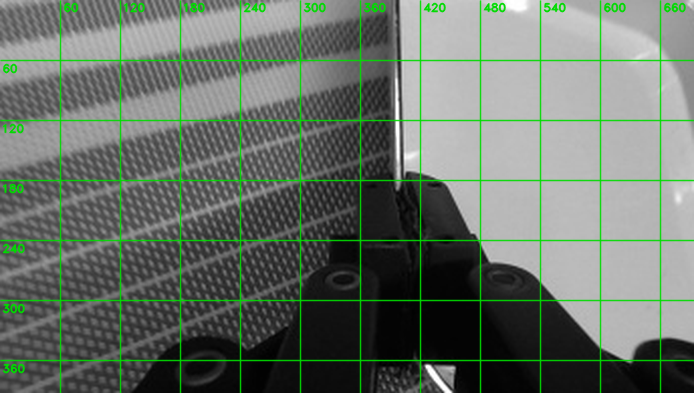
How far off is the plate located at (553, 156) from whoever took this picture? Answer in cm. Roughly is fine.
about 15 cm
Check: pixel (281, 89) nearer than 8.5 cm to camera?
no
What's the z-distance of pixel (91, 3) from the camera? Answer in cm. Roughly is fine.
about 12 cm
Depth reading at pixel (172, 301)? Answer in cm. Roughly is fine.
about 11 cm
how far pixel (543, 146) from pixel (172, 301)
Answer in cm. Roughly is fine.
about 13 cm
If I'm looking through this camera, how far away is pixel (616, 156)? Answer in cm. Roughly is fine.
about 16 cm
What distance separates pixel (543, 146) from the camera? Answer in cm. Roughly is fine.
about 15 cm
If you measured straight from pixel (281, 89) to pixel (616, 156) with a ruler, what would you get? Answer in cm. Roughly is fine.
about 13 cm
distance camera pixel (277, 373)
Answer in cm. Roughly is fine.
about 5 cm
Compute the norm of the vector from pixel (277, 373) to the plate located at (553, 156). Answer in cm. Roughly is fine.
about 13 cm
